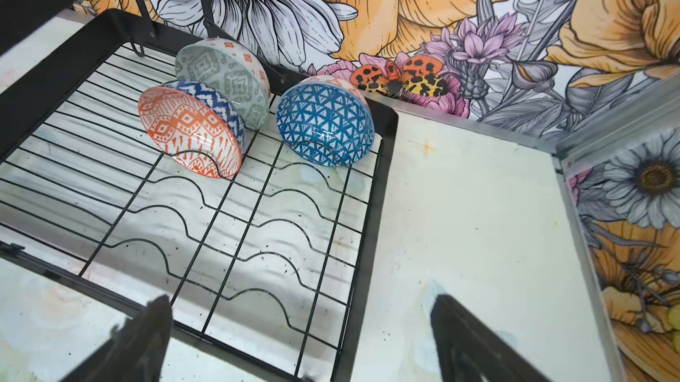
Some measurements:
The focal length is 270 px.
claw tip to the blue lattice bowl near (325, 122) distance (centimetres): 27.9
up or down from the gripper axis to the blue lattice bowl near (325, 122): down
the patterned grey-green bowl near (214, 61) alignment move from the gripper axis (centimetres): 9.2 left, then 4.7 up
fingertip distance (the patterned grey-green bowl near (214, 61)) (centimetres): 25.9
